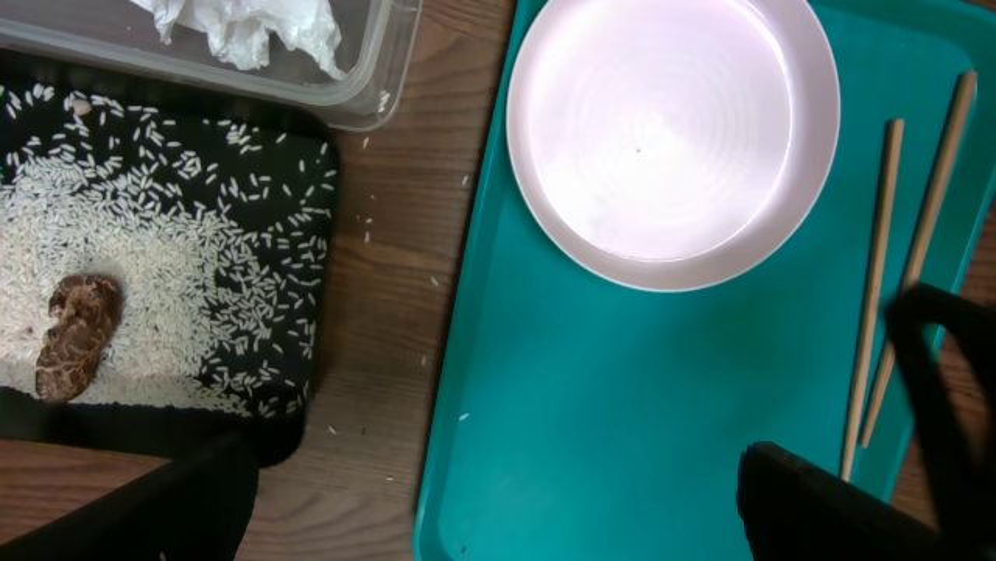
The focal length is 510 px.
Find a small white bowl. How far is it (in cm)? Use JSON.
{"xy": [676, 92], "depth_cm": 28.8}
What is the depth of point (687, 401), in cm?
32.1
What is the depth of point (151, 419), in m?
0.29
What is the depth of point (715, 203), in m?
0.30
